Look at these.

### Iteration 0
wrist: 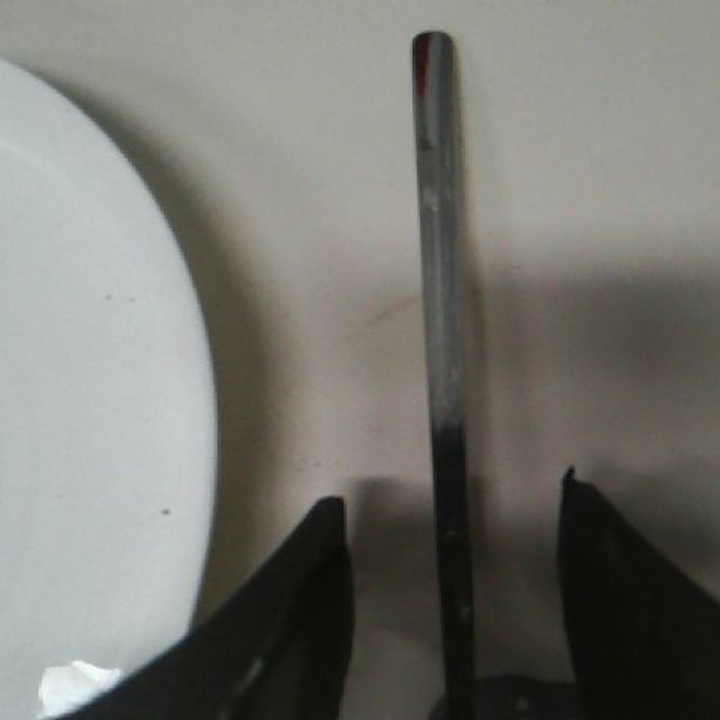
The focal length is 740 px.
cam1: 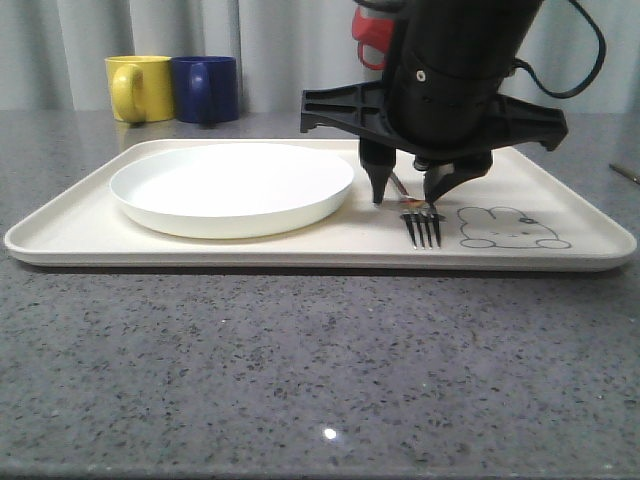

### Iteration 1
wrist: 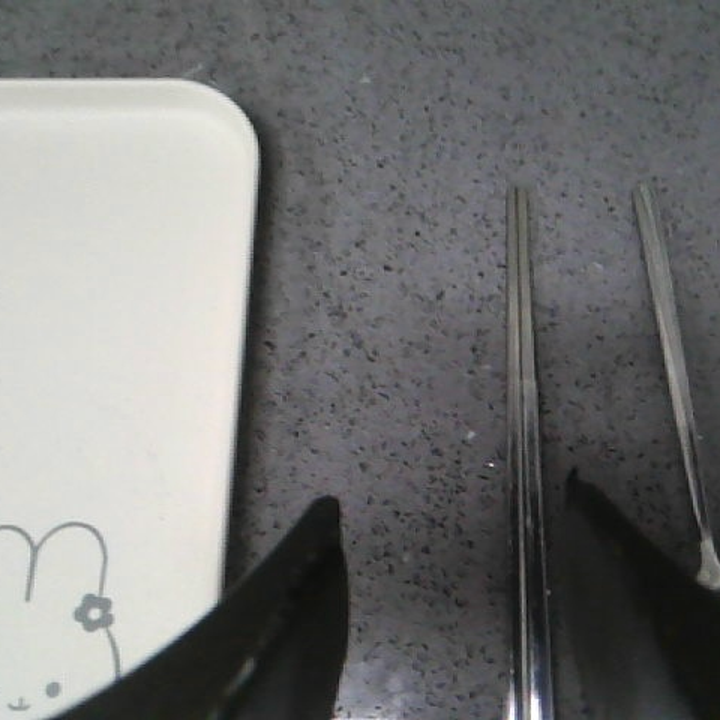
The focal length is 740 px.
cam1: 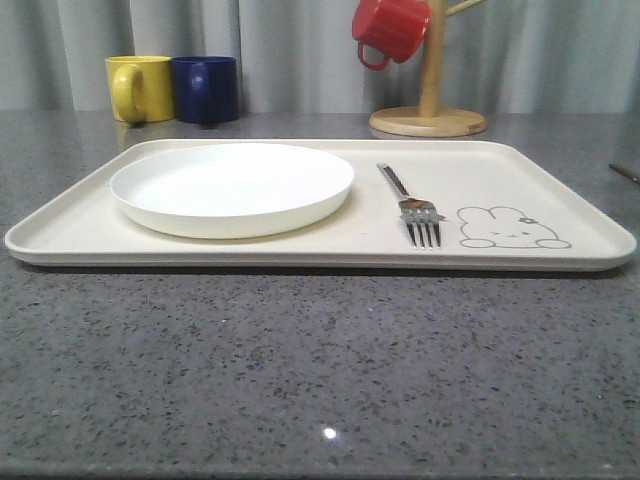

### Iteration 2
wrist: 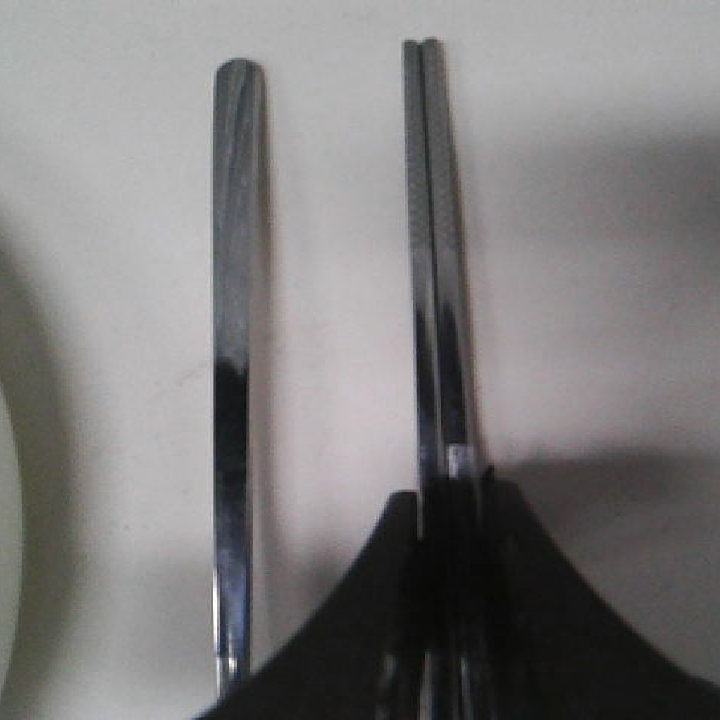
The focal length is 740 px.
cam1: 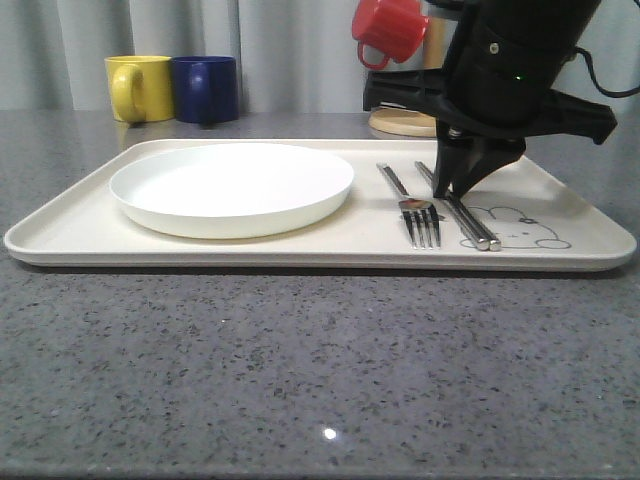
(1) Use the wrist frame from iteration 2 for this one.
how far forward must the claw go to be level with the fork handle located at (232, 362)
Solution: 2.9 cm.
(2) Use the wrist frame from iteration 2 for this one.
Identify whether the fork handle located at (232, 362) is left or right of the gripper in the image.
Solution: Going by the photo, left.
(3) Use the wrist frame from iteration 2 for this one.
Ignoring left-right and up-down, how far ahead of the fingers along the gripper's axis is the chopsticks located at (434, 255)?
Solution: About 3.4 cm, forward only.
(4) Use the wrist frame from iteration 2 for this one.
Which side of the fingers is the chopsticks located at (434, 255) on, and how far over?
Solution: Just about 0.4 cm to the left.
